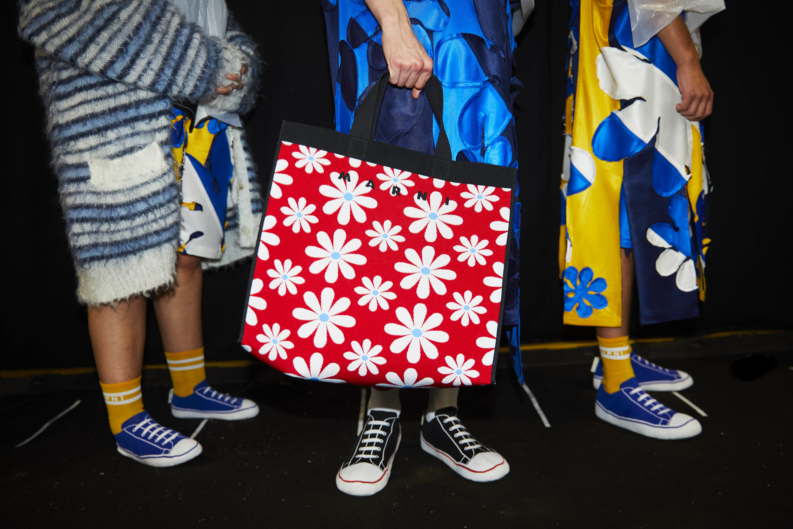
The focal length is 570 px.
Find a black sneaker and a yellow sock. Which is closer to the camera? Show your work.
Black sneaker: pixel (461, 448), depth ≈ 122.1 cm
Yellow sock: pixel (614, 361), depth ≈ 144.2 cm
Compare the depths: 122.1 < 144.2
Closer: black sneaker
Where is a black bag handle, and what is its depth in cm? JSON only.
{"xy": [376, 101], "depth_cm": 98.6}
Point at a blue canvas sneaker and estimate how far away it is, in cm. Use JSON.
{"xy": [643, 413], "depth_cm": 137.3}
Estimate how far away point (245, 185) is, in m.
1.533
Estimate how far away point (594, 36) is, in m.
1.369
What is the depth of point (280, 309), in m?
0.904
